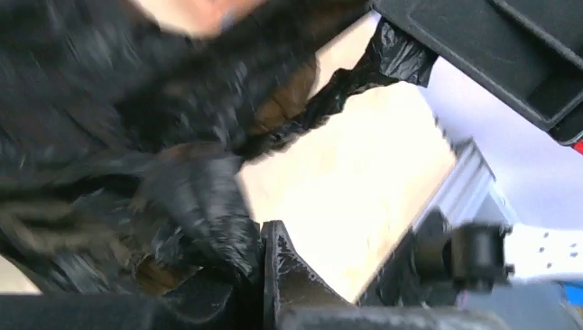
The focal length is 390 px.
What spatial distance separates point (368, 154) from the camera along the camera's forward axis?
2.003 feet

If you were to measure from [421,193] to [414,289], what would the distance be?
166mm

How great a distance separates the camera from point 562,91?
139mm

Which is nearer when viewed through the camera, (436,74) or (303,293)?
(303,293)

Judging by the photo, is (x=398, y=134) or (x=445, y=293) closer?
(x=445, y=293)

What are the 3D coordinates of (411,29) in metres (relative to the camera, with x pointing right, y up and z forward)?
(0.040, 0.046, 0.130)

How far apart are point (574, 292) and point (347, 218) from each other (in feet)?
1.906

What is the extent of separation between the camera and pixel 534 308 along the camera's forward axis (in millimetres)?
747

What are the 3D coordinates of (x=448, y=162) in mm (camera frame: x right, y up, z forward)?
(293, 4, 724)

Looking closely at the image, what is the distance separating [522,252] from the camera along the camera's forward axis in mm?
454

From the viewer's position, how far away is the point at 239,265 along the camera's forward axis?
0.319 feet

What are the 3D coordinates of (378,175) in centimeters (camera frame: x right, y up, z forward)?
(13.7, -1.6, 61.2)

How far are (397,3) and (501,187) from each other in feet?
2.517

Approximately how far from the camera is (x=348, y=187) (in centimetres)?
56.9

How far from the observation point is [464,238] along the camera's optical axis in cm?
49.4

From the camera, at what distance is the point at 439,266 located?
1.770 ft

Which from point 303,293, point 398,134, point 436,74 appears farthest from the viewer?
point 436,74

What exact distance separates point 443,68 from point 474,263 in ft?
1.249

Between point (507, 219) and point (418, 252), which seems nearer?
point (418, 252)

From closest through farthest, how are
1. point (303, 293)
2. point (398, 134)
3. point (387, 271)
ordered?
point (303, 293) < point (387, 271) < point (398, 134)

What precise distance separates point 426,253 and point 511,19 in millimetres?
483

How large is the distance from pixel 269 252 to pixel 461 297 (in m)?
0.626

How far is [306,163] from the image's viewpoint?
1.763 feet
